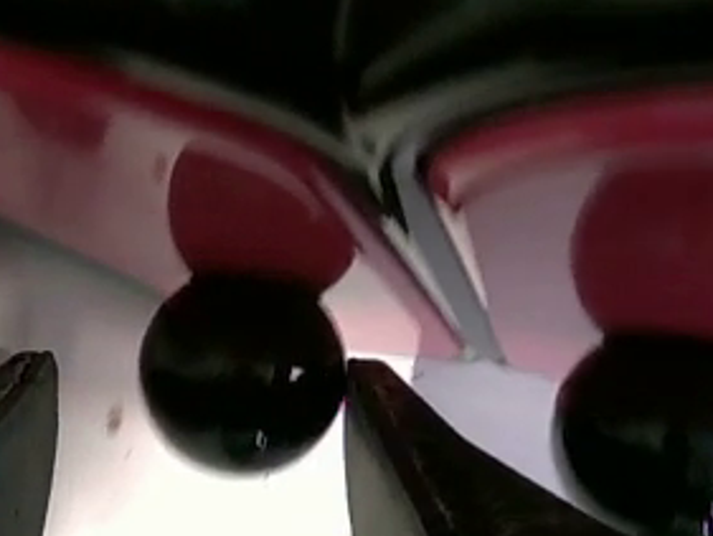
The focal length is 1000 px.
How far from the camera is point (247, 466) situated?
14.1 centimetres

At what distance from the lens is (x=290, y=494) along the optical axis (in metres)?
0.321

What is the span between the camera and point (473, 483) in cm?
9.5

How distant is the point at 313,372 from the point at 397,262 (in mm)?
33

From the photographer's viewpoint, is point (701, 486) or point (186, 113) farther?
point (701, 486)

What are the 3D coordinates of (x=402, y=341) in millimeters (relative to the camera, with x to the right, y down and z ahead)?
(8, 13, 182)

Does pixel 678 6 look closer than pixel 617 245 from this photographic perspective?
Yes

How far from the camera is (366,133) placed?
0.069m

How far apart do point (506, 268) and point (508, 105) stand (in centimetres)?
4.4

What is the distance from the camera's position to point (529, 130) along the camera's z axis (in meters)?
0.066

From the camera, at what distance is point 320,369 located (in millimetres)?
139

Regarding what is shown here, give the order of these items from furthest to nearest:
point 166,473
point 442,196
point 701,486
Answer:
point 166,473
point 701,486
point 442,196

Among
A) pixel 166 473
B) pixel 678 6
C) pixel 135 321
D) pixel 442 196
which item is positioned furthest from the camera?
pixel 166 473

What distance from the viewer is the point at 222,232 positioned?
110 mm

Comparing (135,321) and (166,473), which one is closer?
(135,321)

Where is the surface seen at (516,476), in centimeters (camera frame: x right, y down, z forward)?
(1.5, 2.0, 9.9)

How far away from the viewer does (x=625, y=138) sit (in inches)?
2.56

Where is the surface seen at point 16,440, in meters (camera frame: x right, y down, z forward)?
(-0.042, 0.021, 0.119)

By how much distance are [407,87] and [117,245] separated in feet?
0.247

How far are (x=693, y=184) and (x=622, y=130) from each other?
0.41 inches

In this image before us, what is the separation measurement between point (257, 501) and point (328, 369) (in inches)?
6.11

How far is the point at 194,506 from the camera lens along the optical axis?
0.764 feet

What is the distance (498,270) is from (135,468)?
113mm
